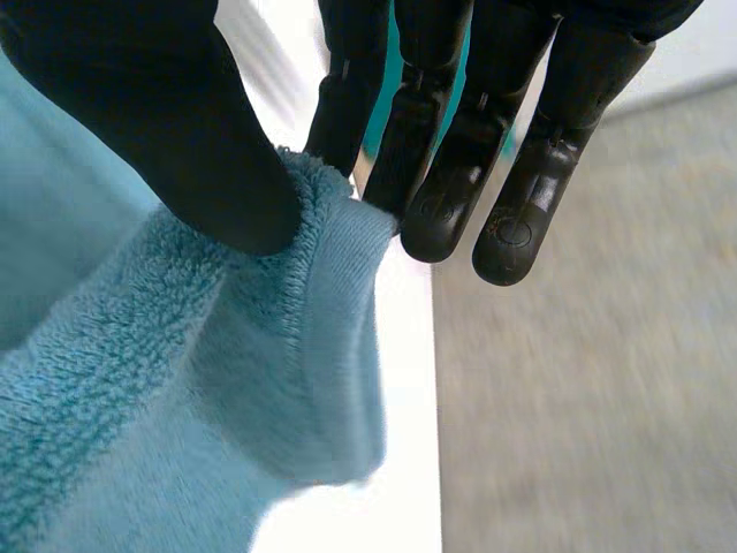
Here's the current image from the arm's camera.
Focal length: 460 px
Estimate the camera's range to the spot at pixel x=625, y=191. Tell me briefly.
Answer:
0.704 m.
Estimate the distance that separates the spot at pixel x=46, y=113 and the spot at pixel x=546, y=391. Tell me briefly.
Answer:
I get 0.605 m.
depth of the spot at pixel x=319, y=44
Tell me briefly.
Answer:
0.531 m or so.
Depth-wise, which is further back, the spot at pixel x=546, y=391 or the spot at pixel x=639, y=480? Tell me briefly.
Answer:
That's the spot at pixel x=546, y=391.
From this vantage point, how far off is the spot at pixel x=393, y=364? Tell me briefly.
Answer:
0.536 m.
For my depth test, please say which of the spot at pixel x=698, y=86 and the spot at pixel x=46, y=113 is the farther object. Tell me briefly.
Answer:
That's the spot at pixel x=698, y=86.
